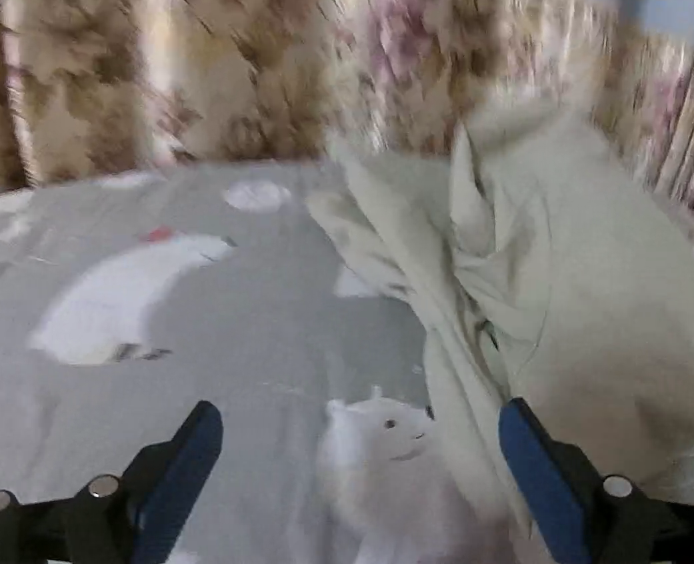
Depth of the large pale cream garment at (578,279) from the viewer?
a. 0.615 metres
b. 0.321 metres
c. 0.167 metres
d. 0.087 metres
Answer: c. 0.167 metres
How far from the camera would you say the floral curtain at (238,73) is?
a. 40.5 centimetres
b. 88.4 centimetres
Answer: a. 40.5 centimetres
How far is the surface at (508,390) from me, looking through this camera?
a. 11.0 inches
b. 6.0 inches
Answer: b. 6.0 inches
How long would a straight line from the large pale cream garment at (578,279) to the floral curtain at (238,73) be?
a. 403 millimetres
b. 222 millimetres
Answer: a. 403 millimetres
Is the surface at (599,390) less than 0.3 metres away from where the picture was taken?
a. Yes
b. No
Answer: a. Yes
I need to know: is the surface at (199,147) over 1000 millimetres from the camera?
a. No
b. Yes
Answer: a. No
